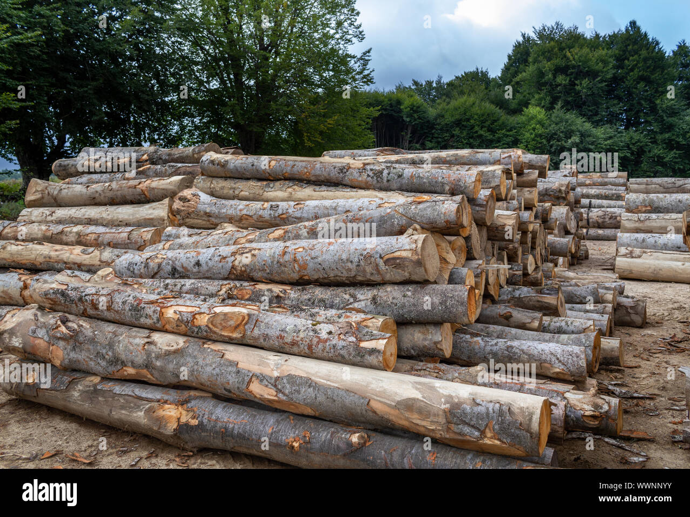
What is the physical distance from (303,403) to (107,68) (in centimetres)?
1919

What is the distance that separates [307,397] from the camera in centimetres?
354

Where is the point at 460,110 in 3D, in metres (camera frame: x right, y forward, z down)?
(7.24, 30.22, -9.33)

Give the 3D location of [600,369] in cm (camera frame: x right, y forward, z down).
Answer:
(296, 557, 128)

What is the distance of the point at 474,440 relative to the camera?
3.05m

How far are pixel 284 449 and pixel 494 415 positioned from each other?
156 centimetres

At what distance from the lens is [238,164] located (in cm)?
762

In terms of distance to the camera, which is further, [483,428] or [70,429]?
[70,429]

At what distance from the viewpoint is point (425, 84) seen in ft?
143

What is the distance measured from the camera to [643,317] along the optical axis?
7.13 meters

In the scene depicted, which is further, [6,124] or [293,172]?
[6,124]

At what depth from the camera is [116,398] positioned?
14.0ft

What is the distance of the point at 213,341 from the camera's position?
417 centimetres

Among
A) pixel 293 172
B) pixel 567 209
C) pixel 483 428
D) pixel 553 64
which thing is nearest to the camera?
pixel 483 428

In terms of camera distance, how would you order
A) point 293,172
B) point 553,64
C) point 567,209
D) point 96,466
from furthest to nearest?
1. point 553,64
2. point 567,209
3. point 293,172
4. point 96,466

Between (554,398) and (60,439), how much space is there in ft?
13.9

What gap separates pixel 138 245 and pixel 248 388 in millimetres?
4174

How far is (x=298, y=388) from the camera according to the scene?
359 centimetres

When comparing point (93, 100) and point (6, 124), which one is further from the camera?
point (93, 100)

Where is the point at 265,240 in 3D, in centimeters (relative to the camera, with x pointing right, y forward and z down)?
(-92, 561, -20)

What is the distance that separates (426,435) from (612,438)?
1.89 meters

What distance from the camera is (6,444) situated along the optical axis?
13.7 feet
